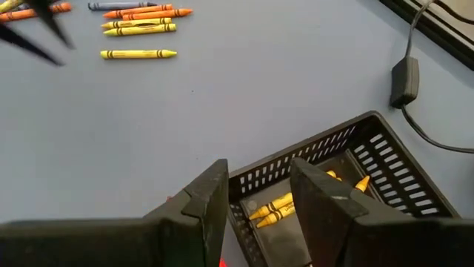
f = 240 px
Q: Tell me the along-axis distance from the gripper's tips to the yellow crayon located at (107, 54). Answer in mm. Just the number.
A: 214
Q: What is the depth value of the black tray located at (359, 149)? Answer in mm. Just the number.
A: 237
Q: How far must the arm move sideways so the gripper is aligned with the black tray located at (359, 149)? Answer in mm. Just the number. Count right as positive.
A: +113
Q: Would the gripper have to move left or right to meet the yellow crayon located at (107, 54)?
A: left
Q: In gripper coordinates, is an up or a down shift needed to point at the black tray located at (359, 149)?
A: down
